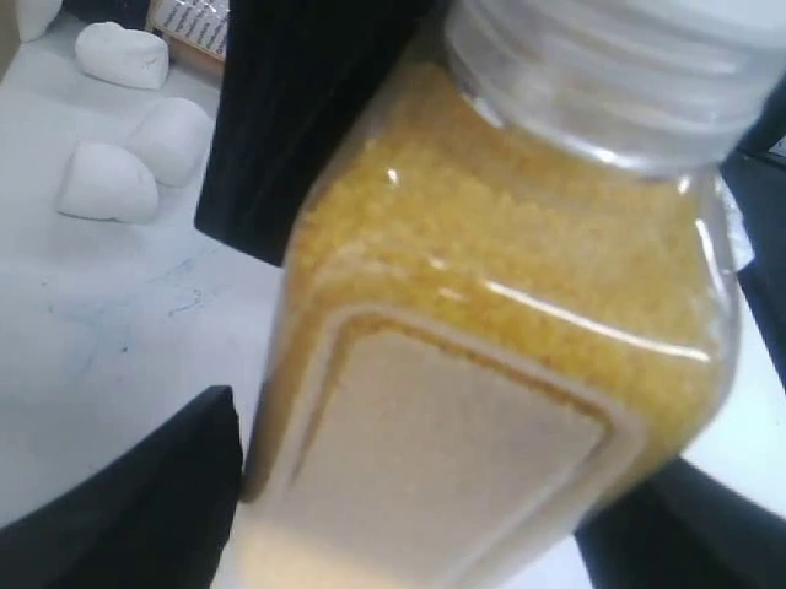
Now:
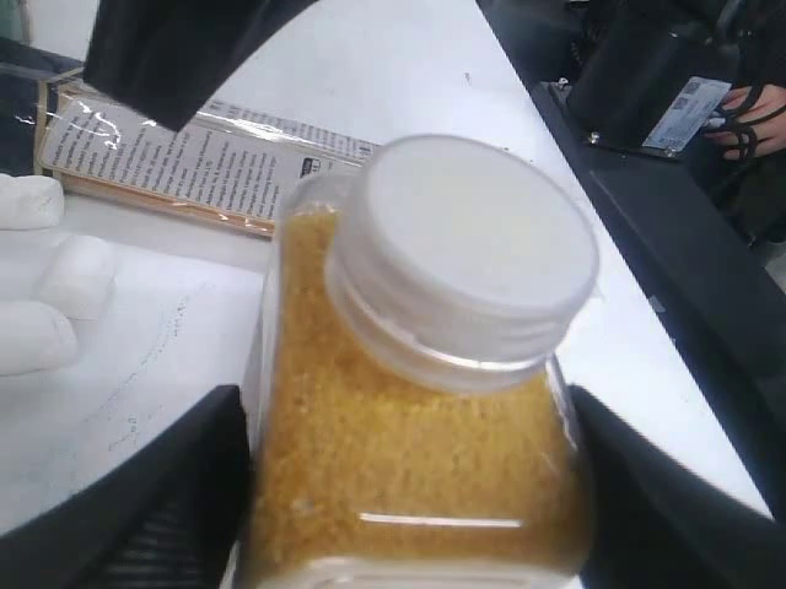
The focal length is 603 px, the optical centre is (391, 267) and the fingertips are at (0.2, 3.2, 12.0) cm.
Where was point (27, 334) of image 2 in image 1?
[111, 177]
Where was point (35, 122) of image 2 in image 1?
out of view
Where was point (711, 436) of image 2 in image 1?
out of view
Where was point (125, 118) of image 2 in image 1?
out of view
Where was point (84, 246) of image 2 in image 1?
[181, 108]
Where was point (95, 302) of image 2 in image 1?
[181, 168]
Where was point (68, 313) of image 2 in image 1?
[154, 172]
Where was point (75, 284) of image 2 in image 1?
[166, 142]
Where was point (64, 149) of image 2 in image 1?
[178, 12]
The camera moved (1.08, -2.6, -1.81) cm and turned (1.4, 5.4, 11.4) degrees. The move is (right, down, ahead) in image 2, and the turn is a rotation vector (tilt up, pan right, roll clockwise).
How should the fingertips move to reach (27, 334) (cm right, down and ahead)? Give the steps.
In image 1: (111, 177)
Lens distortion: small
Without the rotation = (111, 177) rotated by (-1.4, -5.4, -11.4) degrees = (28, 253)
Shift in y = 253 - 334 = -81 px
Pixels from centre = 253 - 267 = -14 px
Depth = (focal length * move down - pixels from centre * move ahead) / shift = (603 * (-2.6) - (-14) * (-1.81)) / (-81) = (-1567.8 - 25.34) / (-81) = -1593.14 / (-81) = 19.7 cm
Right of the camera: about -11.7 cm
Down from the camera: about 2.2 cm
From the fingertips = (right, down, depth) - fingertips = (-11.7, 2.2, 19.7) - (0.2, 3.2, 12.0) = (-11.9, -1.0, 7.7) cm
Between the fingers? no
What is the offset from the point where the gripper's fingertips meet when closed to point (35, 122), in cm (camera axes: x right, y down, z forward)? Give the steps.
In image 1: out of view, so can't triangulate
Depth: about 26.2 cm
Right of the camera: about -15.3 cm
Down from the camera: about -6.2 cm
From the fingertips = (right, down, depth) - fingertips = (-15.3, -6.2, 26.2) - (0.2, 3.2, 12.0) = (-15.5, -9.4, 14.2) cm
Between the fingers? no
